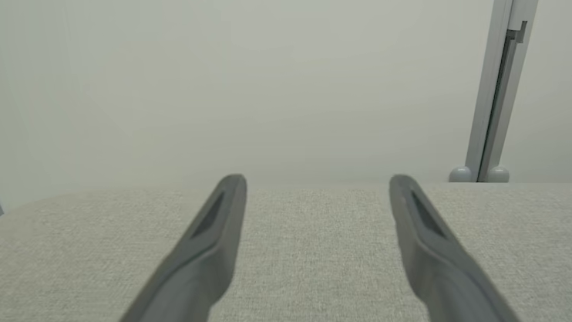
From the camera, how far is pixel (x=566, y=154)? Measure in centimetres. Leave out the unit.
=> 64.6
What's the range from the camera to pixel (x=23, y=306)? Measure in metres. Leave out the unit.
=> 0.284
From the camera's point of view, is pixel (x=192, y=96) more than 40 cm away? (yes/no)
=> Yes.
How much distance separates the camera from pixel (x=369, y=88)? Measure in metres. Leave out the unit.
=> 0.640
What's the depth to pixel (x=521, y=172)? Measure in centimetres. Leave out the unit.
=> 67.5
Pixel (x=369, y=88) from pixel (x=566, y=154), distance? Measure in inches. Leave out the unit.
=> 15.6
